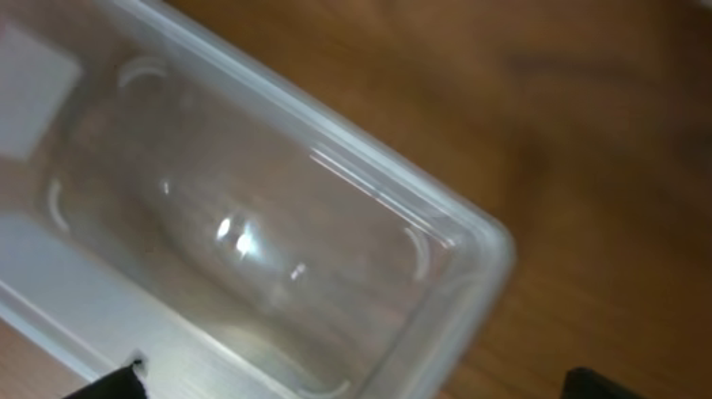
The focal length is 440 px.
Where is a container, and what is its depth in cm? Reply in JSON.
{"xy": [170, 217], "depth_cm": 33.9}
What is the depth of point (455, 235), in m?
0.323
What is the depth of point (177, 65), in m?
0.339
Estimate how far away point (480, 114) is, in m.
0.322
